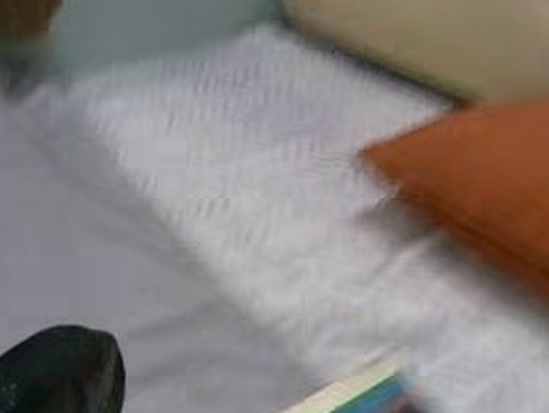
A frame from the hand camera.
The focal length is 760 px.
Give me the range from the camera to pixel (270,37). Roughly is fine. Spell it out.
One hundred twelve centimetres.
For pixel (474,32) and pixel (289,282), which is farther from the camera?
Pixel (474,32).
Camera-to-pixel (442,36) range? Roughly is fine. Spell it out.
Eighty-eight centimetres.
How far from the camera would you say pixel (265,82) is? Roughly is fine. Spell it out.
Ninety-seven centimetres.
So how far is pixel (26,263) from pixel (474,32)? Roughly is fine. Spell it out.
Fifty-four centimetres.
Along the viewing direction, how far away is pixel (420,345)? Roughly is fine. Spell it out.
Fifty-five centimetres.
